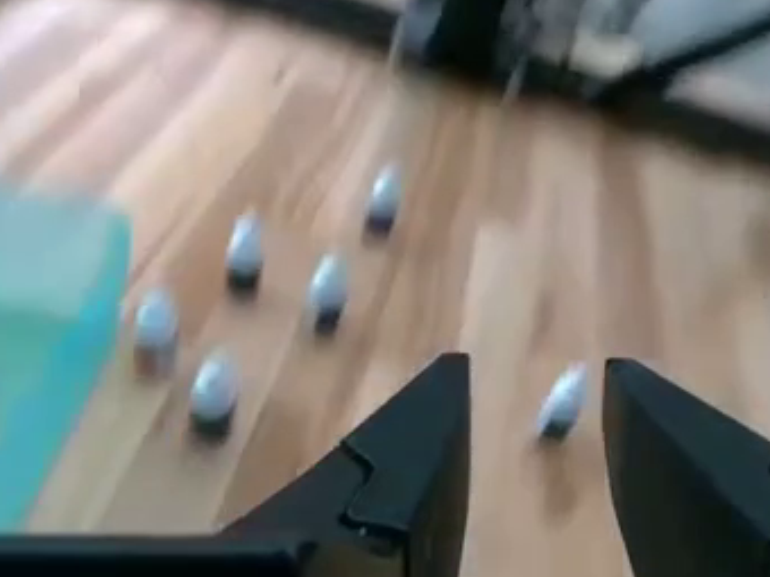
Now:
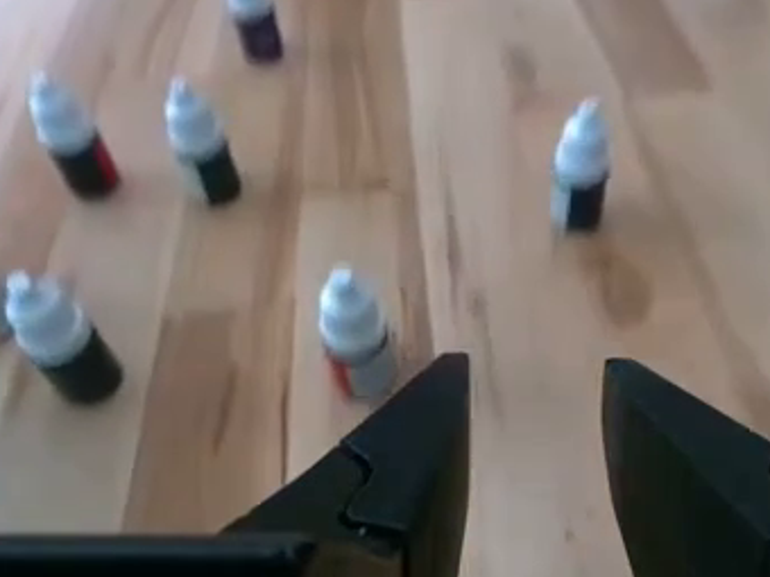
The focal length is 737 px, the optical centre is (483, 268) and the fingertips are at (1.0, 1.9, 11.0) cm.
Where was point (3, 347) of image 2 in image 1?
[159, 385]
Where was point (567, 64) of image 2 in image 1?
[576, 322]
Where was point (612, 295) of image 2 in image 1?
[552, 500]
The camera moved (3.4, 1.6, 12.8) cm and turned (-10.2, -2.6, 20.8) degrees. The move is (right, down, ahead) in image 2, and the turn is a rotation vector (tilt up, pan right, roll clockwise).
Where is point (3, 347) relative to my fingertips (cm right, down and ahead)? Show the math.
Same point in image 1: (159, 385)
Lens distortion: small
With the camera's turn undone = (159, 385) rotated by (10.2, 2.6, -20.8) degrees = (242, 351)
Disparity in x = 242 − 3 = 239 px
Pixels from centre = 242 − 483 = -241 px
Depth = (focal length × move right − pixels from centre × move ahead) / disparity = (737 × 3.4 − (-241) × 12.8) / 239 = (2505.8 − (-3084.8)) / 239 = 5590.6 / 239 = 23.4 cm
Right of the camera ≈ -15.4 cm
Down from the camera ≈ 2.5 cm
From the fingertips = (right, down, depth) − fingertips = (-15.4, 2.5, 23.4) − (1.0, 1.9, 11.0) = (-16.4, 0.6, 12.4) cm
Between the fingers? no
